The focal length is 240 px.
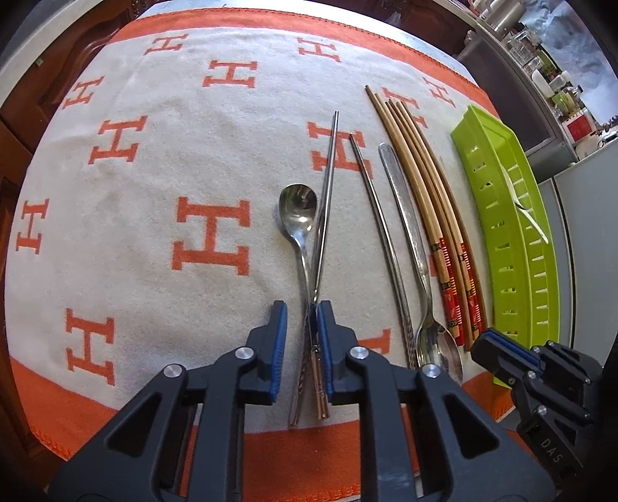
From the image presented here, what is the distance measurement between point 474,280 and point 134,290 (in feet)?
0.825

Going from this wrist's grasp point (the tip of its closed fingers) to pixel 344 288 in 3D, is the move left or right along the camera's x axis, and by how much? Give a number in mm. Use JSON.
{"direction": "right", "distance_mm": 25}

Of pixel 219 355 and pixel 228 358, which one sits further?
pixel 219 355

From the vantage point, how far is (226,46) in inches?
6.79

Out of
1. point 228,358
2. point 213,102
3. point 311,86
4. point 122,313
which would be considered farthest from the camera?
point 311,86

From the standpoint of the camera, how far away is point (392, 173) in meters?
0.171

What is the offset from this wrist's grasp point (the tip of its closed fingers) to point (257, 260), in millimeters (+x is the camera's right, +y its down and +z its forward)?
(-25, -25, 2)

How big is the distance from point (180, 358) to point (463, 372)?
214mm

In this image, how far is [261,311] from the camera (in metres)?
0.127

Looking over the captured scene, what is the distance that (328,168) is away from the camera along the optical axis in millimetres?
158

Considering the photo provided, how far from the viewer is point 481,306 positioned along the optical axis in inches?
6.23

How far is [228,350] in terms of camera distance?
0.383 feet

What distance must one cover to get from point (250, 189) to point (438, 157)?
17.8 centimetres

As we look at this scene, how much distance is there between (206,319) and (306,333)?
0.057 m

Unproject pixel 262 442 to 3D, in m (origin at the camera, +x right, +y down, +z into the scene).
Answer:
(-0.024, 0.121, 0.105)

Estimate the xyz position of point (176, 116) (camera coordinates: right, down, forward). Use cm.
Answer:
(-9.5, -9.5, 14.2)

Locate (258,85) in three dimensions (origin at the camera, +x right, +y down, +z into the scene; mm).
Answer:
(-37, -132, 165)

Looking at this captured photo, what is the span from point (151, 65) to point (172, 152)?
132mm

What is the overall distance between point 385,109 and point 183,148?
17.5 centimetres

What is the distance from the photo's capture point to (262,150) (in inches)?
5.92

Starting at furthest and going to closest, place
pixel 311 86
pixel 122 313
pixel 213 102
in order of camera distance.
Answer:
pixel 311 86
pixel 213 102
pixel 122 313

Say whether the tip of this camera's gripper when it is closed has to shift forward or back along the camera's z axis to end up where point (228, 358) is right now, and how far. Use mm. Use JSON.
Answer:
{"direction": "back", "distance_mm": 58}

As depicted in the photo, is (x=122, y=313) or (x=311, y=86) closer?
(x=122, y=313)

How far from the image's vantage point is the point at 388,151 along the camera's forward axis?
17.6 centimetres

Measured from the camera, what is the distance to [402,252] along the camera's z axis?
0.513 ft

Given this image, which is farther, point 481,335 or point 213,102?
point 213,102

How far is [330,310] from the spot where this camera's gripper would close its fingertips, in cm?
2.5
